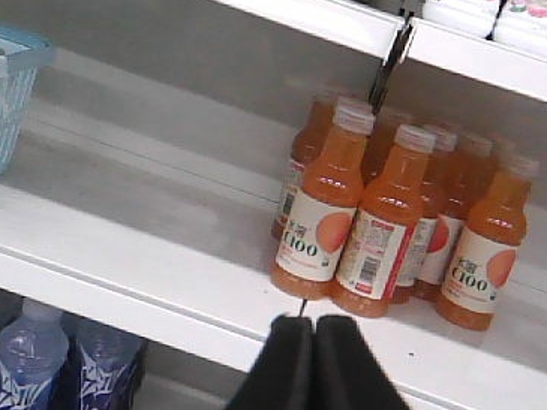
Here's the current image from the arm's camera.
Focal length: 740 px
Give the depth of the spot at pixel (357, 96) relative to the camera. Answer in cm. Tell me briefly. Looks like 91.6 centimeters.
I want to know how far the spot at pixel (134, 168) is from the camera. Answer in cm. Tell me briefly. Looks like 97.6 centimeters.
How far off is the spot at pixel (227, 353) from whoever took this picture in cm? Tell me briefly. Roughly 65.0 centimeters.
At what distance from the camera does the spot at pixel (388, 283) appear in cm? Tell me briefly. I'd estimate 74.3 centimeters.
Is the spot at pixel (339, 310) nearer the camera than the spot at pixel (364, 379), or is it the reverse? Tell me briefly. The spot at pixel (364, 379) is closest.
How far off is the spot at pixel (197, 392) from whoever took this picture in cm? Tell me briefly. About 106.0 centimeters.
